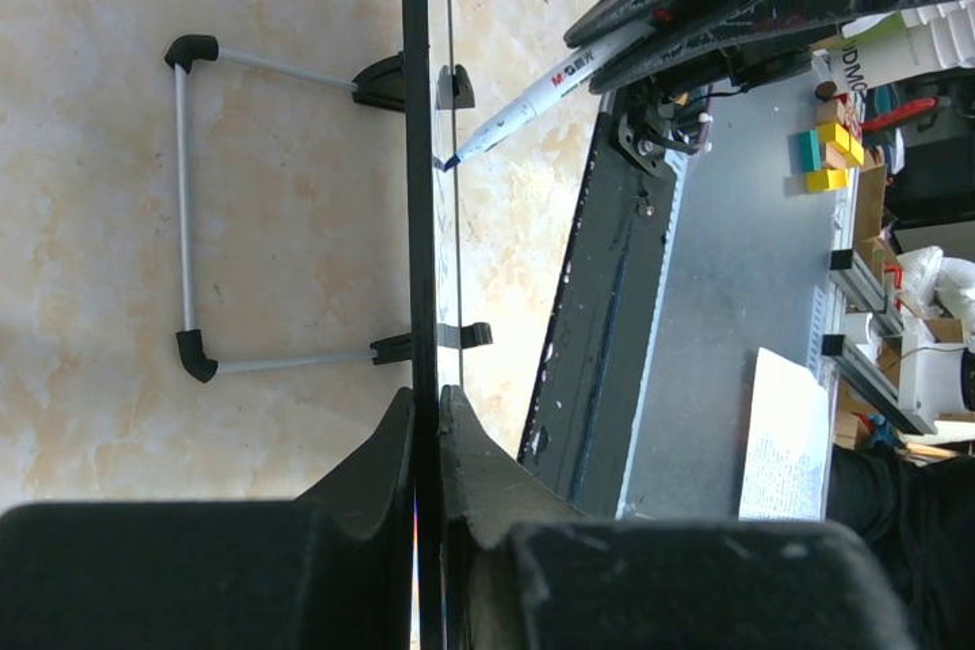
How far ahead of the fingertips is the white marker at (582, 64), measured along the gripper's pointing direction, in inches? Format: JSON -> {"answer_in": 4}
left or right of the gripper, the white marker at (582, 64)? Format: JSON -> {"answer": "right"}
